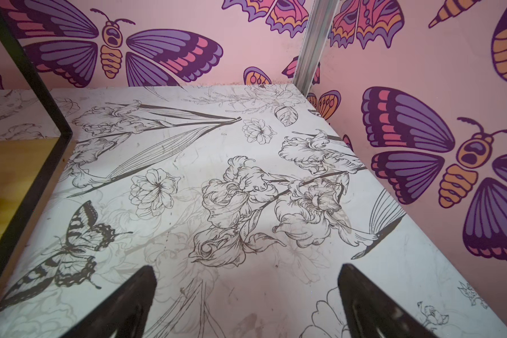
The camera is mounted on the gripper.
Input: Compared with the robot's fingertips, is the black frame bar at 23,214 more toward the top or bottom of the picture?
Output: top
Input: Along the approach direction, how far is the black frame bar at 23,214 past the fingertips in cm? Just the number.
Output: 7
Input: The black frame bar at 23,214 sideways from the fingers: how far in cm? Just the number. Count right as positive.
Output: -20
